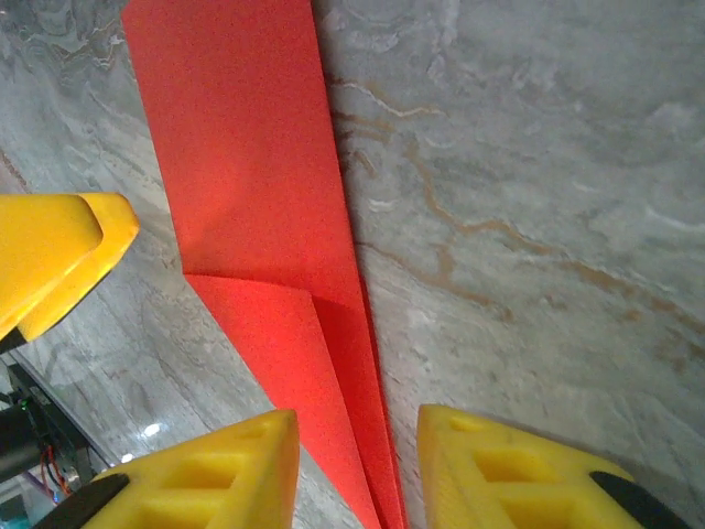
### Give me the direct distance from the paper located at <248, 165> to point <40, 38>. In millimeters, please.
It's about 179 mm.

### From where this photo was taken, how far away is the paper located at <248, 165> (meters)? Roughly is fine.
0.13 m or so.

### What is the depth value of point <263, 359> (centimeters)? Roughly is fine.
The depth is 15 cm.

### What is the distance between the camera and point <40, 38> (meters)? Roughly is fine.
Close to 0.22 m.

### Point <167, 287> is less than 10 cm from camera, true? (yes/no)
no

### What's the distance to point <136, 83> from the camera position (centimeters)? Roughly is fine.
Approximately 17 cm.

